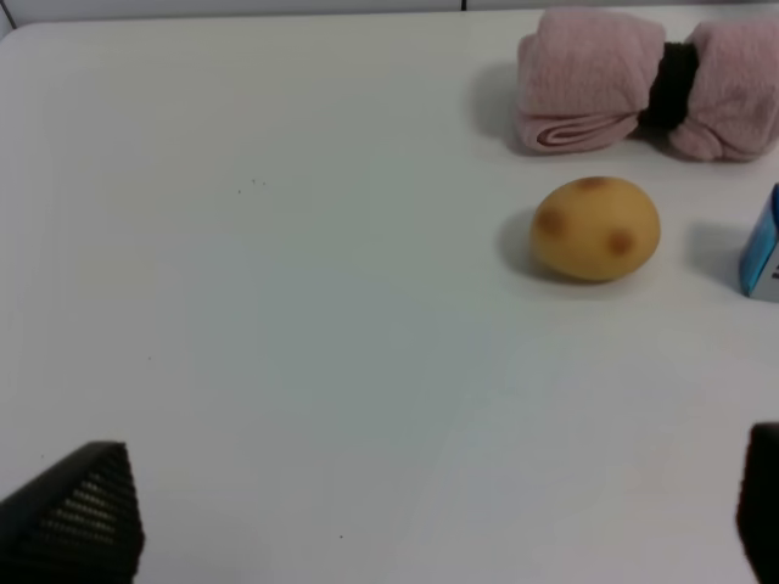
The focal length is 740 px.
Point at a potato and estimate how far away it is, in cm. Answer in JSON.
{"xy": [597, 228], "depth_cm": 43.1}
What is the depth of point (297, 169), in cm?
53.7
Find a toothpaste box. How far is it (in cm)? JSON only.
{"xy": [758, 267], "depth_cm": 43.4}
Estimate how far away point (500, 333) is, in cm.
44.2
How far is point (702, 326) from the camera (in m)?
0.443
